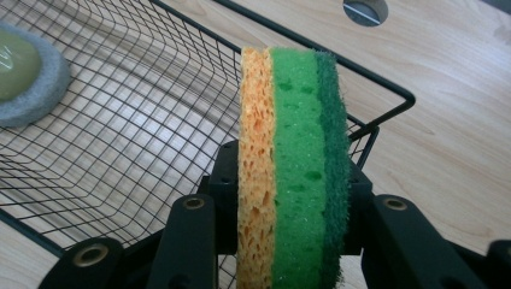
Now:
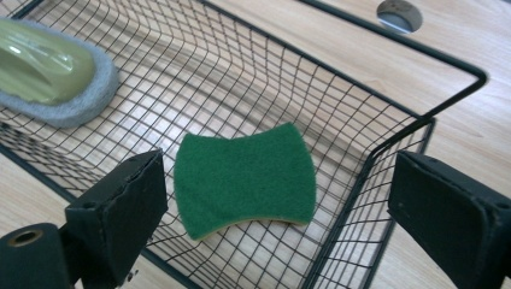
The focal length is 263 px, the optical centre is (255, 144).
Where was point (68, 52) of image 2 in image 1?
[7, 45]
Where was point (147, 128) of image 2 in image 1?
[103, 126]
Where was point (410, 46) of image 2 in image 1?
[344, 65]
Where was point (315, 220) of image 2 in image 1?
hidden
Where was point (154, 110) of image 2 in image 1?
[110, 107]
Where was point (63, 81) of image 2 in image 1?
[3, 79]
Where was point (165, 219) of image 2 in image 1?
[122, 220]
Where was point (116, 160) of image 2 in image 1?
[69, 161]
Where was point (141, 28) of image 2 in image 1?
[93, 16]
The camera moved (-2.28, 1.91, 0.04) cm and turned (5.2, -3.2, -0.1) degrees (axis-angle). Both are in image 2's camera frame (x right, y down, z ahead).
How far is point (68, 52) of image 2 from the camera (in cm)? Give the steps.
In image 1: (7, 45)
Lens distortion: small
Without the rotation = (7, 45) rotated by (-5.2, 3.2, 0.1) degrees = (40, 75)
Disparity in x = 40 − 68 = -28 px
Pixels from centre = 40 − 255 = -215 px
Depth = (focal length × move right − pixels from centre × move ahead) ÷ disparity = (263 × (-2.28) − (-215) × 0.04) ÷ (-28) = (-599.64 − (-8.6)) ÷ (-28) = -591.04 ÷ (-28) = 21.1 cm
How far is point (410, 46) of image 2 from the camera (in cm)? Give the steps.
In image 1: (344, 65)
Lens distortion: small
Without the rotation = (344, 65) rotated by (-5.2, 3.2, 0.1) degrees = (359, 89)
Disparity in x = 359 − 410 = -51 px
Pixels from centre = 359 − 255 = 104 px
Depth = (focal length × move right − pixels from centre × move ahead) ÷ disparity = (263 × (-2.28) − 104 × 0.04) ÷ (-51) = (-599.64 − 4.16) ÷ (-51) = -603.8 ÷ (-51) = 11.8 cm
